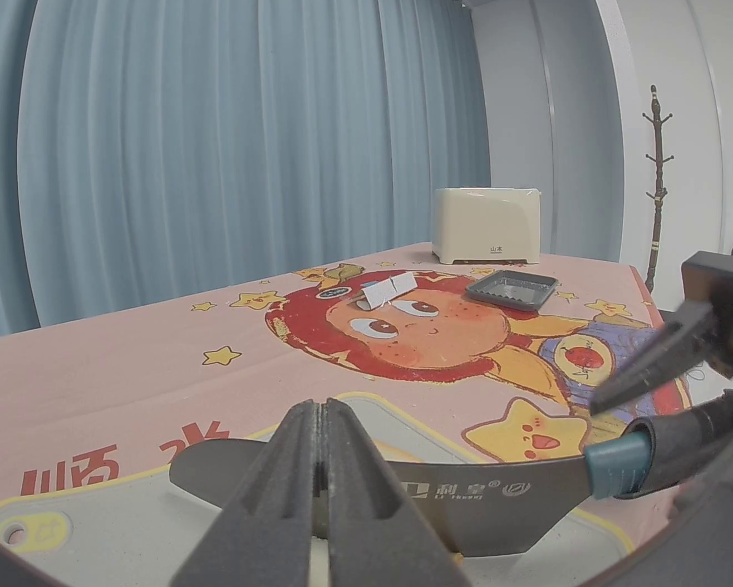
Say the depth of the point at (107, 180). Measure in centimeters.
About 58.9 centimeters
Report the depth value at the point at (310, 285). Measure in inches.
About 18.9 inches
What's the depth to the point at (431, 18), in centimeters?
About 163.1 centimeters
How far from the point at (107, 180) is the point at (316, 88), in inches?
About 36.7 inches
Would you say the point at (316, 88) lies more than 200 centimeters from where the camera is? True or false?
False
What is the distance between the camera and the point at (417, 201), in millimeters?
About 1732 millimeters
